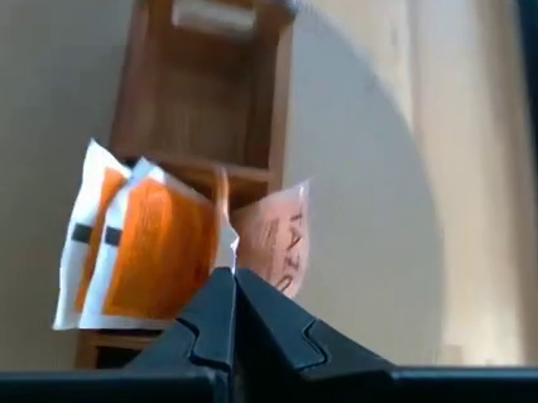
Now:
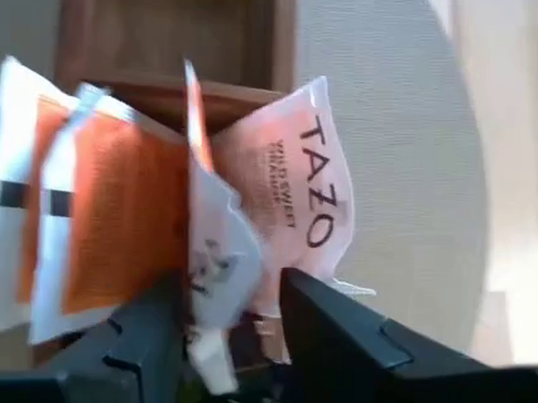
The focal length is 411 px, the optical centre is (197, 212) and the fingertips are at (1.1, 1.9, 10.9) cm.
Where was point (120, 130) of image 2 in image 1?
[161, 192]
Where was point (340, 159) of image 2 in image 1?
[306, 238]
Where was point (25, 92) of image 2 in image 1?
[99, 165]
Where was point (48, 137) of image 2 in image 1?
[110, 194]
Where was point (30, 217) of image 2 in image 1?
[92, 250]
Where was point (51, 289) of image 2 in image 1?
[98, 298]
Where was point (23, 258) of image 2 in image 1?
[83, 278]
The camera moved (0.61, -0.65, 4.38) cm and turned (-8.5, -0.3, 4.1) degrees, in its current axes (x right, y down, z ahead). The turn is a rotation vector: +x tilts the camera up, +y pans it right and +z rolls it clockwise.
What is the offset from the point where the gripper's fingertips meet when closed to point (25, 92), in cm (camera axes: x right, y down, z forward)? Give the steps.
Match in image 1: (99, 165)
Lens distortion: small
Without the rotation = (99, 165) rotated by (8.5, 0.3, -4.1) degrees = (93, 109)
Shift in x = 93 - 25 = 68 px
Pixels from centre = 93 - 197 = -104 px
Depth = (focal length × move right - pixels from centre × move ahead) / shift = (411 × 0.61 - (-104) × 4.38) / 68 = (250.71 - (-455.52)) / 68 = 706.23 / 68 = 10.4 cm
Right of the camera = (x - centre x) × depth / focal length = (25 - 197) × 10.4 / 411 = -4.4 cm
Down from the camera = (y - centre y) × depth / focal length = (92 - 212) × 10.4 / 411 = -3.0 cm
Offset = (right, down, depth) - fingertips = (-4.4, -3.0, 10.4) - (1.1, 1.9, 10.9) = (-5.5, -4.9, -0.5) cm
Is that point where the fingertips would close? no
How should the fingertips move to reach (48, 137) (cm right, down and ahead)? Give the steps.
Match in image 1: (110, 194)
Lens distortion: small
Without the rotation = (110, 194) rotated by (8.5, 0.3, -4.1) degrees = (108, 139)
Shift in x = 108 - 48 = 60 px
Pixels from centre = 108 - 197 = -89 px
Depth = (focal length × move right - pixels from centre × move ahead) / shift = (411 × 0.61 - (-89) × 4.38) / 60 = (250.71 - (-389.82)) / 60 = 640.53 / 60 = 10.7 cm
Right of the camera = (x - centre x) × depth / focal length = (48 - 197) × 10.7 / 411 = -3.9 cm
Down from the camera = (y - centre y) × depth / focal length = (137 - 212) × 10.7 / 411 = -2.0 cm
Offset = (right, down, depth) - fingertips = (-3.9, -2.0, 10.7) - (1.1, 1.9, 10.9) = (-5.0, -3.9, -0.2) cm
Is that point where the fingertips would close? no
